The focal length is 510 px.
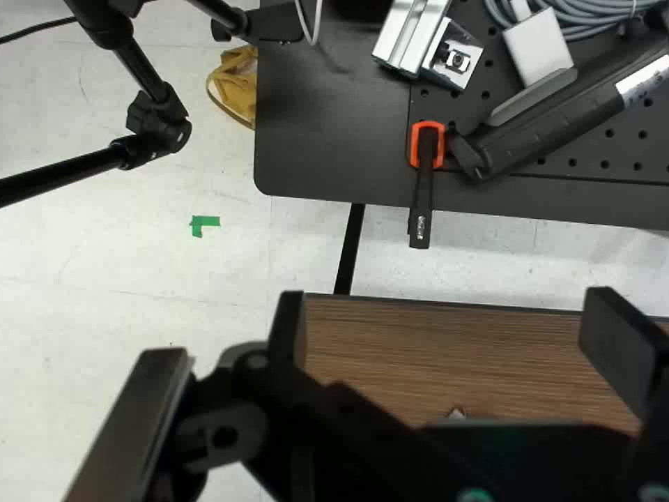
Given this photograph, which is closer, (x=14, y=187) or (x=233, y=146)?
(x=14, y=187)

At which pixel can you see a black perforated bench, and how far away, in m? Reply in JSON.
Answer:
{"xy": [332, 140], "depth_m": 0.481}

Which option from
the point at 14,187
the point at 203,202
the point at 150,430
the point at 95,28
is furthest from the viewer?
the point at 203,202

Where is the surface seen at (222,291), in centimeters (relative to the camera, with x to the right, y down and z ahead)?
(-28.6, 10.3, 133.1)

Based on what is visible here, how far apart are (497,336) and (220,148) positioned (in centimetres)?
94.6

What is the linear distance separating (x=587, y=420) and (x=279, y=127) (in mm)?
405

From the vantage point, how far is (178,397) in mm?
102

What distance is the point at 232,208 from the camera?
1280mm

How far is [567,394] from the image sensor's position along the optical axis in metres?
0.475

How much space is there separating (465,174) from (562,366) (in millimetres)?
203

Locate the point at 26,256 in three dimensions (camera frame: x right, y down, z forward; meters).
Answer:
(-0.820, 0.014, 1.411)

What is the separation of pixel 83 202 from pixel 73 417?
0.614 metres

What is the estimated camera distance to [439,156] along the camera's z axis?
0.452m

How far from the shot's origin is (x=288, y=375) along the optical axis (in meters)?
0.109

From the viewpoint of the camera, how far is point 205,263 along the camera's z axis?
4.343 feet

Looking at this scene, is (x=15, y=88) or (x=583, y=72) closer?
(x=583, y=72)

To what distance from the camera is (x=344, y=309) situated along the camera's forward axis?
50.6cm

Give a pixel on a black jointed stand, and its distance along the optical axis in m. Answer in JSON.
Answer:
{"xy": [157, 118], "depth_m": 0.429}

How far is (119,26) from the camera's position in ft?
1.026
